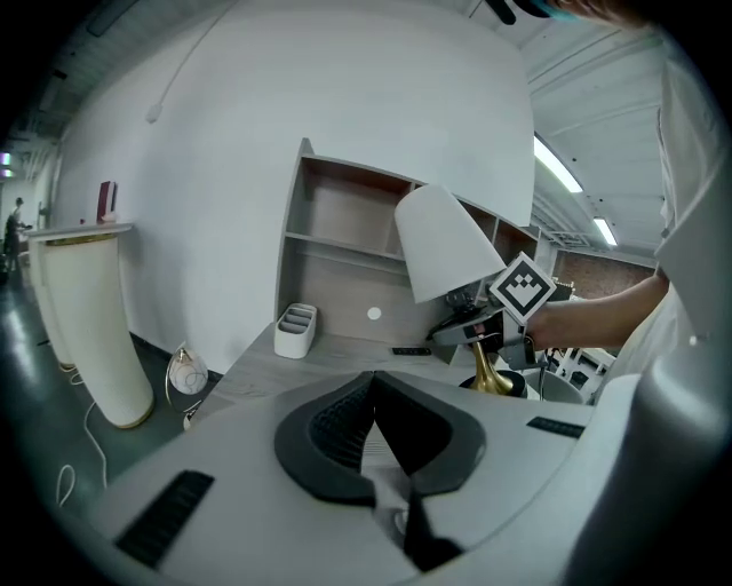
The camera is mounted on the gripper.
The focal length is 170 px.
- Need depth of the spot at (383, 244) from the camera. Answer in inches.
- Roughly 22.7 inches from the viewpoint.
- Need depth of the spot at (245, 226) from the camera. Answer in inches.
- Roughly 20.2 inches from the viewpoint.
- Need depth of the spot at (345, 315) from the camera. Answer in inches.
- Roughly 25.0 inches from the viewpoint.
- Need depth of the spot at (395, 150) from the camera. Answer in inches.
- Roughly 19.6 inches from the viewpoint.
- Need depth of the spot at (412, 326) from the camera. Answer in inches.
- Roughly 26.7 inches from the viewpoint.
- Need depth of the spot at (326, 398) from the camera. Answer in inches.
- Roughly 2.8 inches from the viewpoint.
